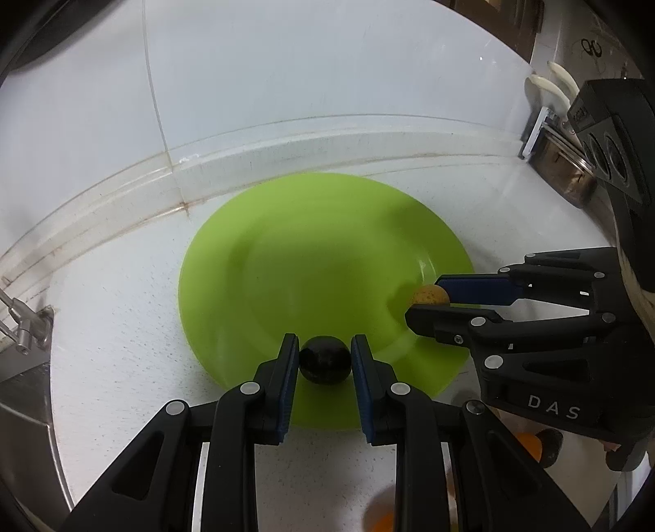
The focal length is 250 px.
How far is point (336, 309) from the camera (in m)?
0.167
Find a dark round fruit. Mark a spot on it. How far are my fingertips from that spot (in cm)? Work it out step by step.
Where the fingertips would meet: at (323, 342), depth ≈ 13.1 cm
Dark round fruit: at (324, 360), depth ≈ 11.3 cm
Ahead = object depth - fingertip depth = 11.3 - 13.1 = -1.8 cm
Right of the fingertips ≈ 0.1 cm
Down from the fingertips ≈ 0.4 cm
Straight-line distance = √(ahead² + right² + down²) = √((-1.8)² + 0.1² + 0.4²) = 1.8 cm
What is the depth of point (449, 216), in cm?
24.7
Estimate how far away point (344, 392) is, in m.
0.127
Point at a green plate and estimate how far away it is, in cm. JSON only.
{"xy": [311, 262], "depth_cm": 18.9}
